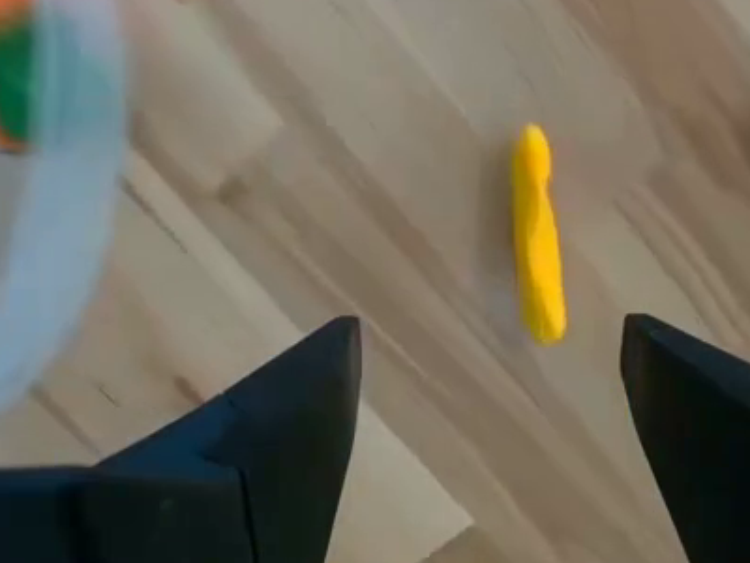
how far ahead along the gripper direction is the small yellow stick 7.8cm
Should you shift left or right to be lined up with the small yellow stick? right
